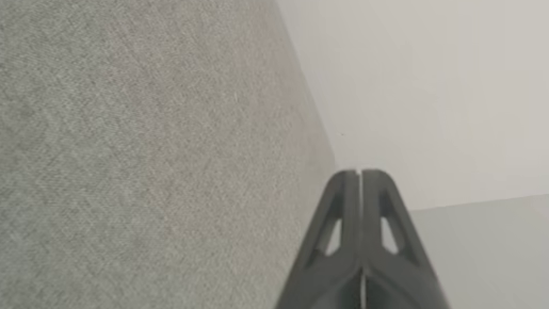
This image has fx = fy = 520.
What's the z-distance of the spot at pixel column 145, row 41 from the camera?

about 23.3 cm

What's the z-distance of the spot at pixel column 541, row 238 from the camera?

about 77.8 cm

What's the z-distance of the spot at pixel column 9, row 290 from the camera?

about 17.1 cm

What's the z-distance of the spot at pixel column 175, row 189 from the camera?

about 24.2 cm

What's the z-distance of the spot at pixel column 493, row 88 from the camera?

about 64.6 cm

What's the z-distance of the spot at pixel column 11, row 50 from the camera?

about 17.5 cm

